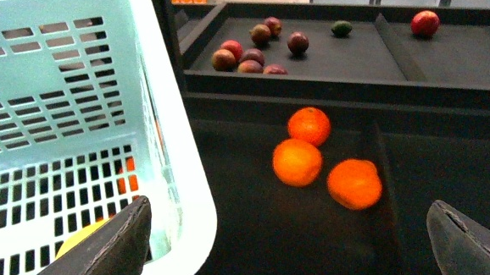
Q1. Which side of the fingers is the basket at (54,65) on, and how far over?
A. left: 21.4 cm B. right: 21.4 cm
A1. A.

Q2. How far must the jaws travel forward to reach the level of the basket?
A. 24.5 cm B. 15.3 cm
A2. A.

